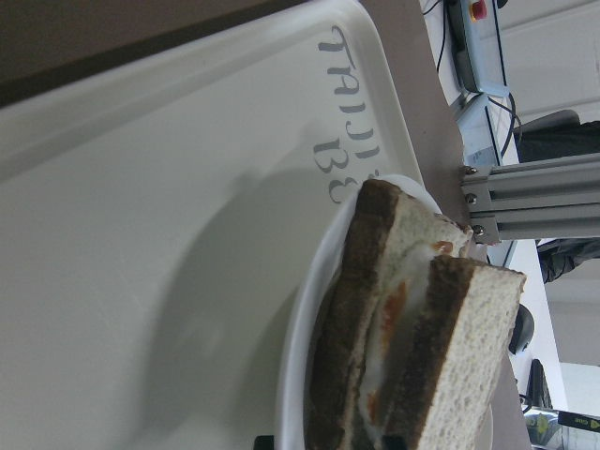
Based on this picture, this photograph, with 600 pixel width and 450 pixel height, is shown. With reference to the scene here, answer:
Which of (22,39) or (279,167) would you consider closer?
(22,39)

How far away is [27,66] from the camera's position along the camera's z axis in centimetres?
11.6

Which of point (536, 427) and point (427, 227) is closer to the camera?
point (427, 227)

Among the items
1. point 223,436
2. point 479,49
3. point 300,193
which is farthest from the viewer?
point 479,49

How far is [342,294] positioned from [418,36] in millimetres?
252

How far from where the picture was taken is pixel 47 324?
0.117 m

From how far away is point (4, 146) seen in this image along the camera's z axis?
11.0cm

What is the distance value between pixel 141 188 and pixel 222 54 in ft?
0.216

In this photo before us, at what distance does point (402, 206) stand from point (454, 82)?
0.641 meters

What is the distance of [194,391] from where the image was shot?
0.152 meters

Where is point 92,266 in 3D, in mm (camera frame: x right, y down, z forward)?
(-61, 11, 128)

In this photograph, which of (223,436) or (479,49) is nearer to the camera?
(223,436)

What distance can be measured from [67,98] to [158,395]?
0.310 feet

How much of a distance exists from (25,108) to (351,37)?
18.7cm

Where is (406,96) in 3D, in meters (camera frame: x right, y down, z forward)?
(0.074, -0.093, 0.307)

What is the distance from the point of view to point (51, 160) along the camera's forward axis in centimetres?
12.0

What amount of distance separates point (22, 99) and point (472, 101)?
0.744 meters

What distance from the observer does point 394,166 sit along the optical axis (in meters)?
0.284

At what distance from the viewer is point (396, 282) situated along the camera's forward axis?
0.162 metres

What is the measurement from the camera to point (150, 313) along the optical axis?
0.141 meters

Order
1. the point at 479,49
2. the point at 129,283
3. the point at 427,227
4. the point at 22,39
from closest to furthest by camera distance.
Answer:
the point at 22,39 < the point at 129,283 < the point at 427,227 < the point at 479,49

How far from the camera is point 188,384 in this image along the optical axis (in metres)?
0.151

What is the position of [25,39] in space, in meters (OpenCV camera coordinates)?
(-0.073, -0.050, 0.116)
